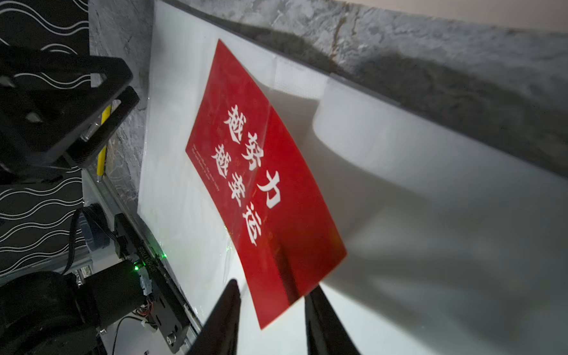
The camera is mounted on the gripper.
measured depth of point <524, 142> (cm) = 8.0
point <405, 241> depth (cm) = 8.9
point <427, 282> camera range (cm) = 8.9
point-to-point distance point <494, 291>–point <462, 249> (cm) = 1.5
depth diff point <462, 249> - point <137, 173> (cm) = -19.3
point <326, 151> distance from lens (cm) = 10.0
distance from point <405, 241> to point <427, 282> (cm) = 1.7
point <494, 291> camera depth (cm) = 7.9
